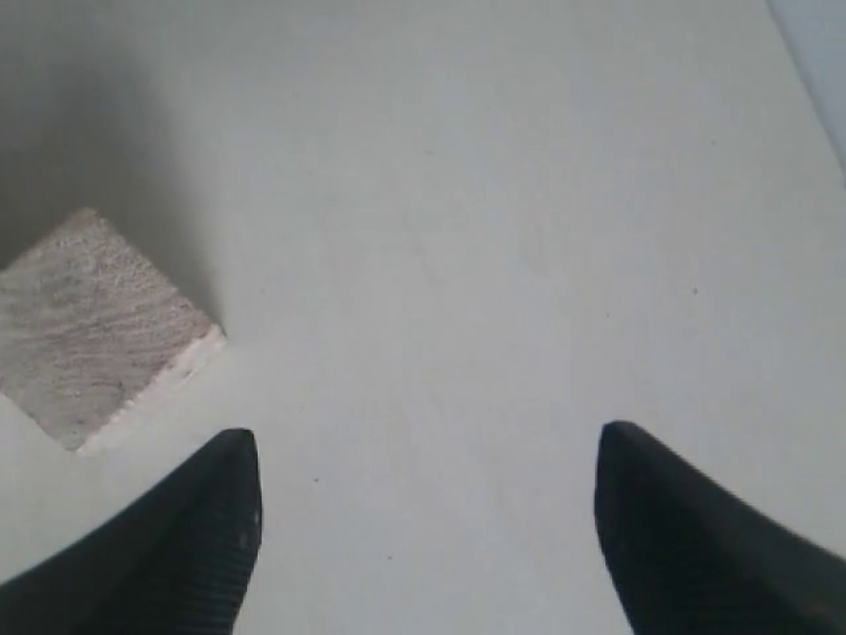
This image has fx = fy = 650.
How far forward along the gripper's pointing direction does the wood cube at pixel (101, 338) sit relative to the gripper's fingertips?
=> Around 62 millimetres.
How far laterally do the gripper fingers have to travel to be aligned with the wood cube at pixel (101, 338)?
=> Left by 87 millimetres.
